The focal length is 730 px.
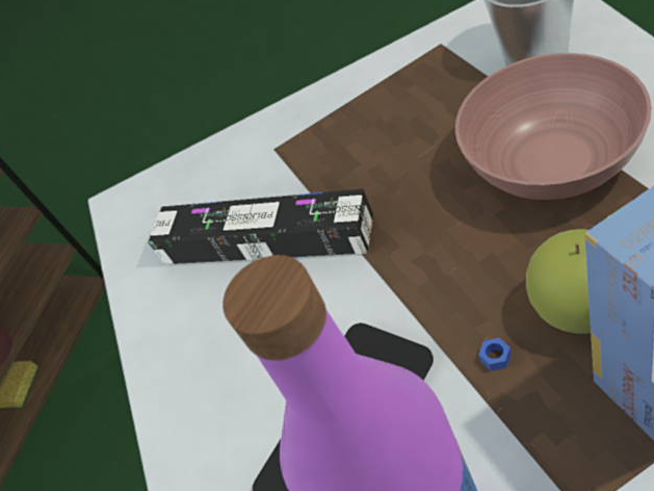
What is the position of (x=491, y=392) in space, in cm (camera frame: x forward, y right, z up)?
(51.1, 11.5, -10.3)

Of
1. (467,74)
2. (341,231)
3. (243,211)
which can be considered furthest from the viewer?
(467,74)

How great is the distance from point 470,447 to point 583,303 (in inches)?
4.84

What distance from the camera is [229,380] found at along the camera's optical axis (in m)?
0.586

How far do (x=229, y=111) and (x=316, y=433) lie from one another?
6.306ft

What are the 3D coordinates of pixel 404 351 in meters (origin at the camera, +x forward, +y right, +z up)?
(0.544, 0.058, -0.079)

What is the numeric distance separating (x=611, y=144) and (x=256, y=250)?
1.028 feet

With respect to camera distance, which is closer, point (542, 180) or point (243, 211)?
point (542, 180)

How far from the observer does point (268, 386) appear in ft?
1.874

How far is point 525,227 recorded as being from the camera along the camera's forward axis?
1.931 feet

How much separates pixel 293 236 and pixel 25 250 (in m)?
1.352

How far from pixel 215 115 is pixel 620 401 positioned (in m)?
1.798

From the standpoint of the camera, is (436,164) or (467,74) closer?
(436,164)

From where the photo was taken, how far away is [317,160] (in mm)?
713

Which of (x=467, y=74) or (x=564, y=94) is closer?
(x=564, y=94)

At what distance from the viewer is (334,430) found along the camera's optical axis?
0.885 ft

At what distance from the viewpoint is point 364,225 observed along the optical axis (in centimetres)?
61.8

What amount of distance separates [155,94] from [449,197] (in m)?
1.835

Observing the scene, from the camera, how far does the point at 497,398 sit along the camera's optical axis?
1.662 ft

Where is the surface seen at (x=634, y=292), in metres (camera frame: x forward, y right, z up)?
(0.361, 0.153, -0.023)

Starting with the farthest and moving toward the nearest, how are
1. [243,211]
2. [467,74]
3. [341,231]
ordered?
[467,74]
[243,211]
[341,231]

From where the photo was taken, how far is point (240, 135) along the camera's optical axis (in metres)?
0.776

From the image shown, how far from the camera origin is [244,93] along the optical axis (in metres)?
2.150
